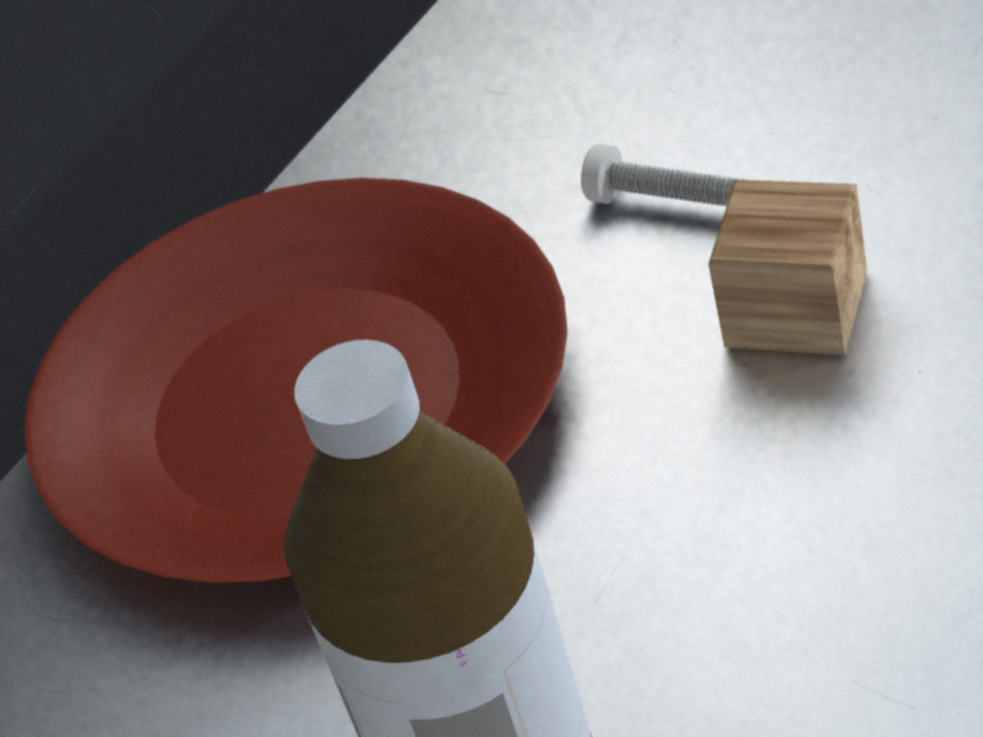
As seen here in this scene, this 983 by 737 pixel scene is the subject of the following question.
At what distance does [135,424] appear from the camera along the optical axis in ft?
2.818

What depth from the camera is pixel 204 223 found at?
0.910 metres

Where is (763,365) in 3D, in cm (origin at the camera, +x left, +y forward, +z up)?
(-9.8, 82.3, 0.1)

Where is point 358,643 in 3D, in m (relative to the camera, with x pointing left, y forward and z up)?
(0.036, 0.617, -0.074)

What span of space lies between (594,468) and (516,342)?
61 mm

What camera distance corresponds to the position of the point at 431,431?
605 millimetres

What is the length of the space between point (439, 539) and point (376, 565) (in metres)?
0.018

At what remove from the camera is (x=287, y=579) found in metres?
0.798

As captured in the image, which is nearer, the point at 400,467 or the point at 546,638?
the point at 400,467

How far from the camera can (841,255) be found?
79.9 centimetres

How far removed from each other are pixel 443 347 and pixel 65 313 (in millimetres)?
345

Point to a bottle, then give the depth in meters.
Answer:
(420, 565), 0.601 meters

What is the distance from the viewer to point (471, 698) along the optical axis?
2.073ft

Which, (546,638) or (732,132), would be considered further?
(732,132)

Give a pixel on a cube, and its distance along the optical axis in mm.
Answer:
(789,266), 793 mm

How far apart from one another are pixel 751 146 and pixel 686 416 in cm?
14.5

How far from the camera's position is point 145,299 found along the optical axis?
894mm

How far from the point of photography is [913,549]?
75.1 centimetres

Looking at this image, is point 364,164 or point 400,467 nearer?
point 400,467
